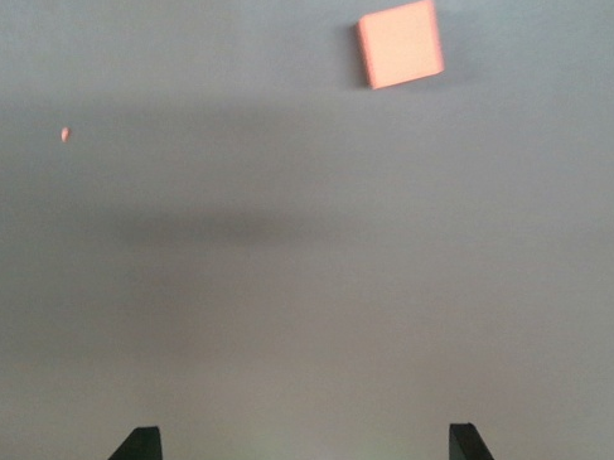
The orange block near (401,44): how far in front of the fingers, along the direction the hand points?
269 millimeters along the approach axis.
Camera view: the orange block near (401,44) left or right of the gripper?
I'm going with right.
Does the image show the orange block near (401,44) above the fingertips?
Yes.
